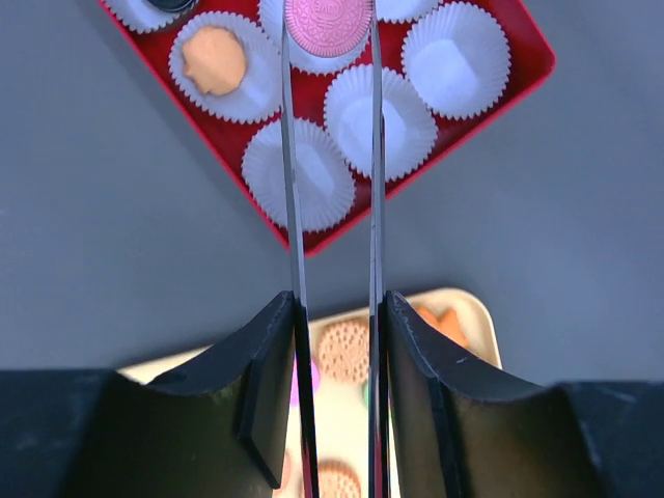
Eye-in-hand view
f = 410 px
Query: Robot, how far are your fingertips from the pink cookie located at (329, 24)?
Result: It's 21.4 cm.
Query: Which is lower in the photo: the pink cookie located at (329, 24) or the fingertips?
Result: The fingertips are lower in the photo.
